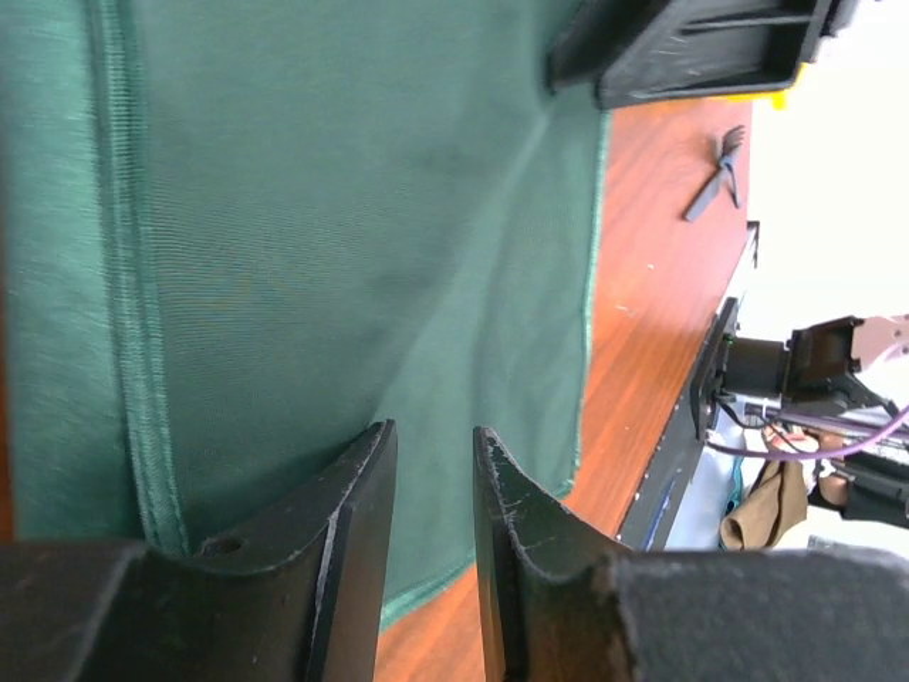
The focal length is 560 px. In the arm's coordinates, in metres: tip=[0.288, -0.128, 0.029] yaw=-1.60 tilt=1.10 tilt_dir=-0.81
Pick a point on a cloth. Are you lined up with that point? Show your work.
Cloth: at (298, 223)
Where the gripper would land, going straight down: (381, 424)
Error right in the picture ≈ -0.029 m
Error up in the picture ≈ 0.054 m
Picture right, in the arm's axes = (cos(yaw), sin(yaw)) = (cos(-1.60), sin(-1.60)) = (-0.029, -1.000)
Picture up, in the arm's axes = (-sin(yaw), cos(yaw)) = (1.000, -0.029)
Move = error right · picture right + error up · picture up = -0.029 · (-0.029, -1.000) + 0.054 · (1.000, -0.029) = (0.055, 0.027) m
Goal = tip + move = (0.288, -0.128) + (0.055, 0.027) = (0.343, -0.101) m
Distance to move = √(0.055² + 0.027²) = 0.061 m
Lined up (within 0.02 m)? 0.061 ≥ 0.02, so no
